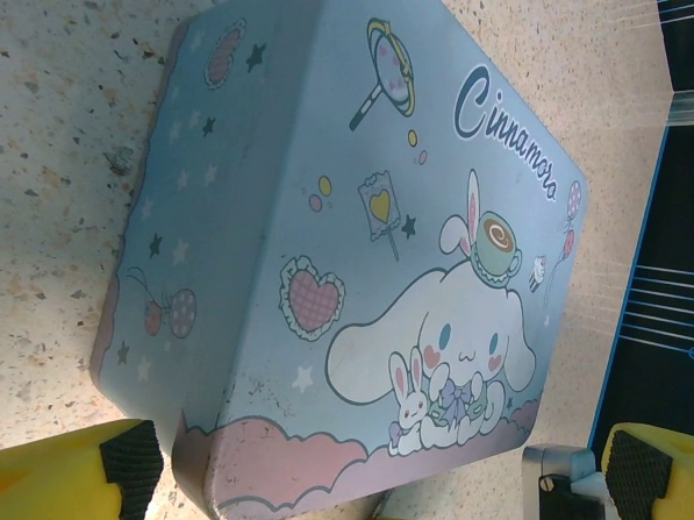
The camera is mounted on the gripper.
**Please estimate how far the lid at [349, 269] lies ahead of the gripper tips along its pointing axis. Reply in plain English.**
The fingertips would come level with the lid at [349, 269] after a forward move of 26 mm.

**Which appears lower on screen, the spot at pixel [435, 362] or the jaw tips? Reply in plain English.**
The jaw tips are lower in the image.

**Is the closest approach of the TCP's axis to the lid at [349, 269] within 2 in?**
Yes.

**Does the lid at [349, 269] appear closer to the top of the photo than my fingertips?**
Yes.

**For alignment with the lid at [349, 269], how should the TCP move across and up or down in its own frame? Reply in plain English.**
The alignment correction needed for the lid at [349, 269] in the gripper's frame is 7 mm to the left and 27 mm up.

